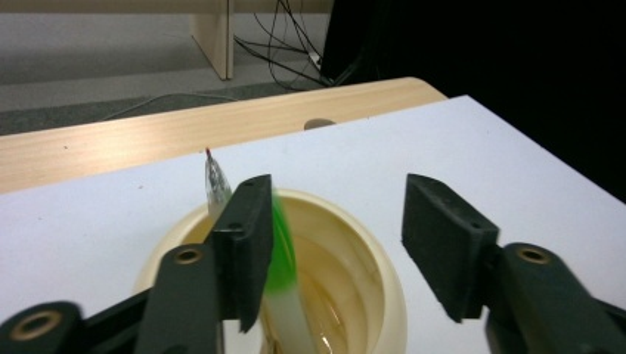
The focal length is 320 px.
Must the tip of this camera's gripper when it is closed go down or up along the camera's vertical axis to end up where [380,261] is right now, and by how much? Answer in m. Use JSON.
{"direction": "down", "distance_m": 0.026}

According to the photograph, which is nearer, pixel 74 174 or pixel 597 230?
pixel 74 174

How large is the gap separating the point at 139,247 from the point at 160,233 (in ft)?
0.052

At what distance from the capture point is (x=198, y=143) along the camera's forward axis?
332mm

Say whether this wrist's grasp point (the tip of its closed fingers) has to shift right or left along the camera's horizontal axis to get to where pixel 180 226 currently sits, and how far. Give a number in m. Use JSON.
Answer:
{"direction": "left", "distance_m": 0.055}

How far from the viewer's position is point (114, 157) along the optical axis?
0.982 ft

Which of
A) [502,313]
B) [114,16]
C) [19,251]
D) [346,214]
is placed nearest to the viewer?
[502,313]

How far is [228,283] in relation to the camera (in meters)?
0.071

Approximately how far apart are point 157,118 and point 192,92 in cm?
131.7

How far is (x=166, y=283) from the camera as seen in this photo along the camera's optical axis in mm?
58

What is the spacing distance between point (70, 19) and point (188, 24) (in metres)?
0.638

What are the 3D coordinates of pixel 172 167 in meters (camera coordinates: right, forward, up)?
(-0.122, 0.276, 0.009)

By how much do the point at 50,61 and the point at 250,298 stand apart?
78.47 inches

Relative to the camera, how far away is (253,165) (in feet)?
0.973

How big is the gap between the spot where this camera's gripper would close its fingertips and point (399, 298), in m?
0.047

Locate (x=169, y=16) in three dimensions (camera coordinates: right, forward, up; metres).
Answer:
(-0.944, 2.086, 1.054)

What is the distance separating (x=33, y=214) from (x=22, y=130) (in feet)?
4.392

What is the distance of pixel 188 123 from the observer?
355mm

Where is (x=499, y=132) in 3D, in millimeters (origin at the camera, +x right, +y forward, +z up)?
(244, 416, 59)

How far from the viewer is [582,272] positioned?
0.907 ft

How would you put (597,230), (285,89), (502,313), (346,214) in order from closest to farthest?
1. (502,313)
2. (346,214)
3. (597,230)
4. (285,89)

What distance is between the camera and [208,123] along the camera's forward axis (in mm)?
362

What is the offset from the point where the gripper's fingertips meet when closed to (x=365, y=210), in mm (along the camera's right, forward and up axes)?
(37, 169, -21)

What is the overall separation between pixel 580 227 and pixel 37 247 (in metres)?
0.458

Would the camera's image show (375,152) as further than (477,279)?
Yes

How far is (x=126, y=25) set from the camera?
190.2 centimetres

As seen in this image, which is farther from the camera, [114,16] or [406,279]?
[114,16]
